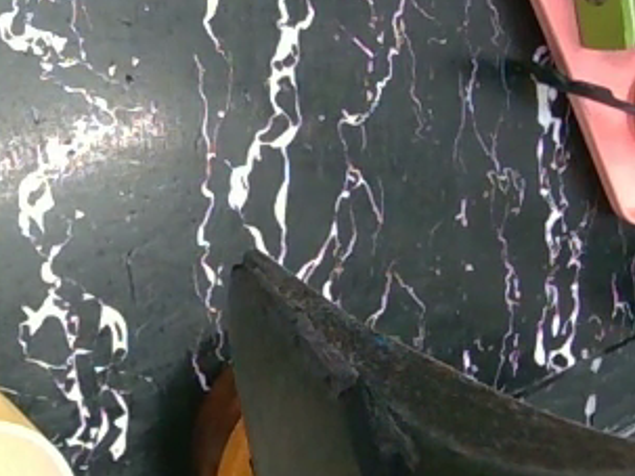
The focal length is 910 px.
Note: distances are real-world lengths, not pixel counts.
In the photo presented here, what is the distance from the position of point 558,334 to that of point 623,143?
0.126 metres

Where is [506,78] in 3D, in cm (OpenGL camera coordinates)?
(10.1, 9.0, -54.3)

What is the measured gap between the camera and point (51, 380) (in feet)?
1.297

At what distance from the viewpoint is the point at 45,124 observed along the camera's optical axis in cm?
36.0

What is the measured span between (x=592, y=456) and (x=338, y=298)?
1.407ft

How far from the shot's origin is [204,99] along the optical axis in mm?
410

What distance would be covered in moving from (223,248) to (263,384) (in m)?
0.318

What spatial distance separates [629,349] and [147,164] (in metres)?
0.423

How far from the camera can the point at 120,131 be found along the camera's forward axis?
385 mm

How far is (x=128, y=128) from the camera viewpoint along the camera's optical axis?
1.271 feet

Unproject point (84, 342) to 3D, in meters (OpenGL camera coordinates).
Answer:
(-0.104, -0.048, -0.402)

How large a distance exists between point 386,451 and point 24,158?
12.11 inches

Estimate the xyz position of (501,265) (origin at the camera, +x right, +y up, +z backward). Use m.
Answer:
(0.103, -0.014, -0.584)

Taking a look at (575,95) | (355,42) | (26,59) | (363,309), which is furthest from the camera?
(575,95)

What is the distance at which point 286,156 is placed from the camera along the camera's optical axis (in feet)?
1.480

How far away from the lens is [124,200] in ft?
1.299

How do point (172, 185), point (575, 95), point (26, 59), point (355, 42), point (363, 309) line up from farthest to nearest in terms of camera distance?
1. point (575, 95)
2. point (363, 309)
3. point (355, 42)
4. point (172, 185)
5. point (26, 59)

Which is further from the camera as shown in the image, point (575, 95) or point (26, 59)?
point (575, 95)

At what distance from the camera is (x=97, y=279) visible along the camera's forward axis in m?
0.397

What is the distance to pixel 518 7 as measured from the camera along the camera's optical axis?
1.757 feet

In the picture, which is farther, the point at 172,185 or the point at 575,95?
the point at 575,95

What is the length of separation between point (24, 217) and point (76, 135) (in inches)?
1.62

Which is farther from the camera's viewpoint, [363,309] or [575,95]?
[575,95]
